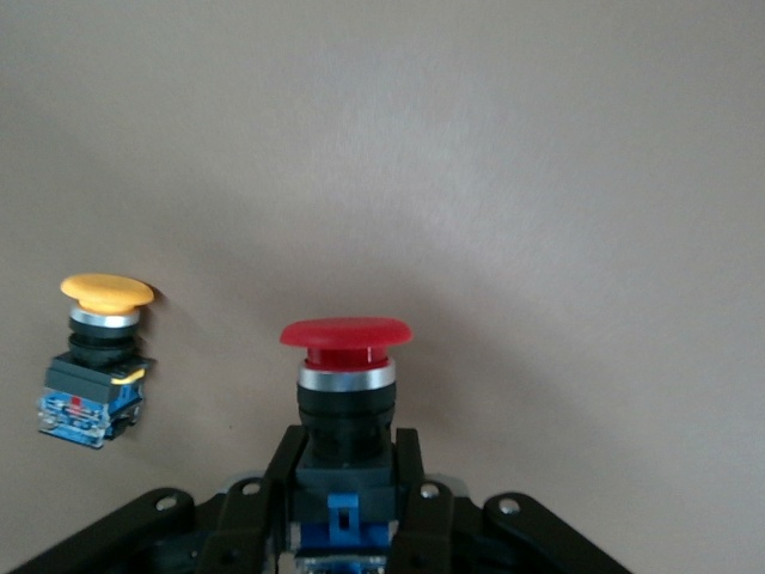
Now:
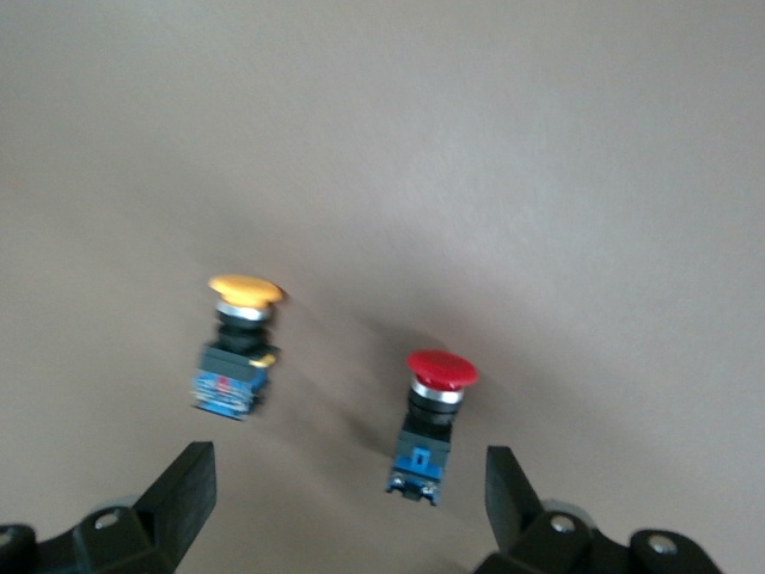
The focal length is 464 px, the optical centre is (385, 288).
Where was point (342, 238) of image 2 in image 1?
[230, 230]
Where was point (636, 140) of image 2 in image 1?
[572, 127]
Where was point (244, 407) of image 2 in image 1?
[102, 432]
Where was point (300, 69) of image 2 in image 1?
[180, 22]
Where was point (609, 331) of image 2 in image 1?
[536, 347]
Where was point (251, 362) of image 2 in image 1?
[110, 379]
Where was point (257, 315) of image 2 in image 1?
[121, 321]
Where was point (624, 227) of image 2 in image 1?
[556, 228]
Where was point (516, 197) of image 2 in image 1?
[435, 189]
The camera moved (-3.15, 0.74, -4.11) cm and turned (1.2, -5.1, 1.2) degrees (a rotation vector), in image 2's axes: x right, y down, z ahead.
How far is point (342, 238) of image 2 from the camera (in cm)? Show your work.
In image 1: (230, 230)
Lens distortion: small
Corrected for the turn = (230, 230) rotated by (-1.2, 5.1, -1.2) degrees = (274, 244)
Disparity in x = 274 - 342 = -68 px
Pixels from centre = 274 - 385 = -111 px
Depth = (focal length · move right - pixels from centre · move ahead) / disparity = (464 · (-3.15) - (-111) · (-4.11)) / (-68) = (-1461.6 - 456.21) / (-68) = -1917.81 / (-68) = 28.2 cm
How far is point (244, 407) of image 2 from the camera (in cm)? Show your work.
In image 1: (102, 432)
Lens distortion: small
Corrected for the turn = (102, 432) rotated by (-1.2, 5.1, -1.2) degrees = (157, 441)
Disparity in x = 157 - 244 = -87 px
Pixels from centre = 157 - 385 = -228 px
Depth = (focal length · move right - pixels from centre · move ahead) / disparity = (464 · (-3.15) - (-228) · (-4.11)) / (-87) = (-1461.6 - 937.08) / (-87) = -2398.68 / (-87) = 27.6 cm
